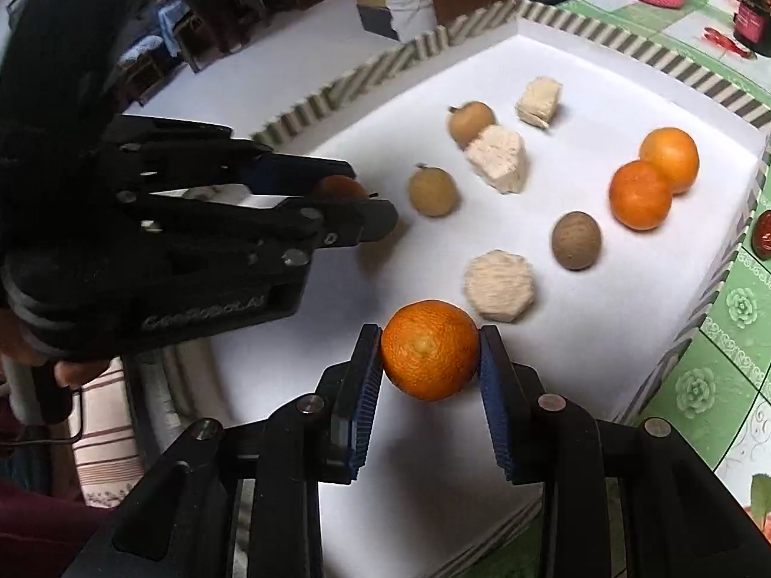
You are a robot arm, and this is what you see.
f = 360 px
> With pixel x increasing to the right, is the brown ball seen at (575,239)'s x-coordinate minus the image centre's x positive or negative?
positive
> To shrink the gap between the orange seen at (431,340) and the brown ball seen at (575,239), which way in the picture should the orange seen at (431,340) be slid, left or right?
right
> If they were matching objects, which would take up fewer pixels in this wrist-camera shot, the orange seen at (431,340) or the tan fruit seen at (467,119)?
the tan fruit
> A robot ignoring depth compares the image sizes of the orange seen at (431,340) and the tan fruit seen at (467,119). Would it overestimate or underestimate the true size of the orange seen at (431,340) relative to the tan fruit seen at (467,119)?
overestimate
